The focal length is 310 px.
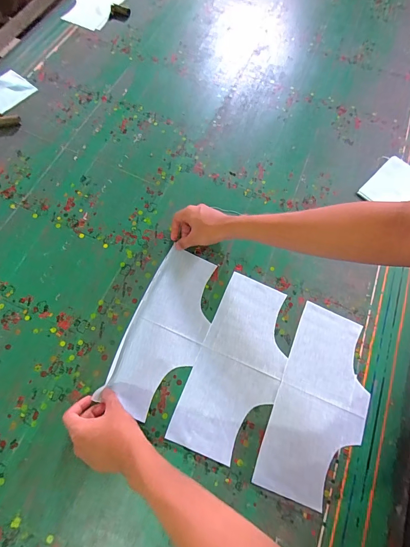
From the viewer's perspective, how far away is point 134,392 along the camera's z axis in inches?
21.99

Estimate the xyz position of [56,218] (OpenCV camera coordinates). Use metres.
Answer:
(-0.322, -0.122, 0.674)

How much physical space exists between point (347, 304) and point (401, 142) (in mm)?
483

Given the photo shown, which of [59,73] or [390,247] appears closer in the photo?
[390,247]

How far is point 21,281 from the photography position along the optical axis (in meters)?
0.628

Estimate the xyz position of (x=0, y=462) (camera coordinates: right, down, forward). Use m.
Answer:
(-0.326, 0.299, 0.530)

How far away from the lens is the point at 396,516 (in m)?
0.515

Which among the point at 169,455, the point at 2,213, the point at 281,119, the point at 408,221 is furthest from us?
the point at 281,119

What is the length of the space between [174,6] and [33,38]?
0.462 meters

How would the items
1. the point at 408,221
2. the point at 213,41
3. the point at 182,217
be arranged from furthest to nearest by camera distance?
1. the point at 213,41
2. the point at 182,217
3. the point at 408,221

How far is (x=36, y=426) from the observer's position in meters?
0.546

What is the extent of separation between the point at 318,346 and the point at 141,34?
1.005 m

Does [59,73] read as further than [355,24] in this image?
No

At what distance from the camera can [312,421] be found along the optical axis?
0.551 meters

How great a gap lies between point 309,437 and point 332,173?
1.844 feet

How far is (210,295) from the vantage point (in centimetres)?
62.1

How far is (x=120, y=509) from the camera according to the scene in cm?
51.5

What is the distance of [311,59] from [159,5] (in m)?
0.531

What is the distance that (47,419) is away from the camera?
549 millimetres

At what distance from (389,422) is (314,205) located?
447 mm

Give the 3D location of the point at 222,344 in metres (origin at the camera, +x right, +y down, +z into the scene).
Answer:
(0.034, 0.130, 0.589)

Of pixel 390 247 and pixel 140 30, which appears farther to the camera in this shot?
pixel 140 30

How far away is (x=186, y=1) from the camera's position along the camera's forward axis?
0.967 metres
